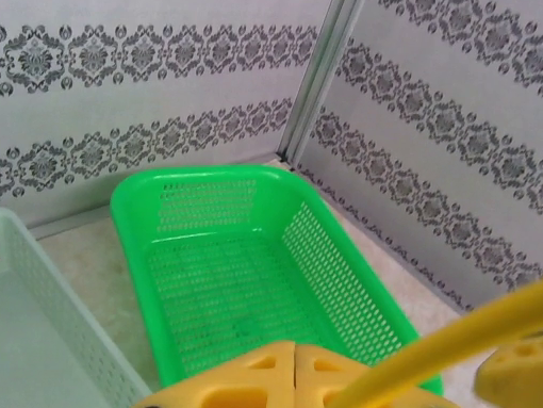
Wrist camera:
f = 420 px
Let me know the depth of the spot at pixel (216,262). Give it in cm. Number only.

55.5

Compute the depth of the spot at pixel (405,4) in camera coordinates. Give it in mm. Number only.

619

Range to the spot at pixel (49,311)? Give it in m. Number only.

0.429

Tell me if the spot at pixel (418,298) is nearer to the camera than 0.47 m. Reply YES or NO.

NO.

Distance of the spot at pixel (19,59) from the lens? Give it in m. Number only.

0.415

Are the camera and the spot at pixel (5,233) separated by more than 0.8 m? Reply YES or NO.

NO.

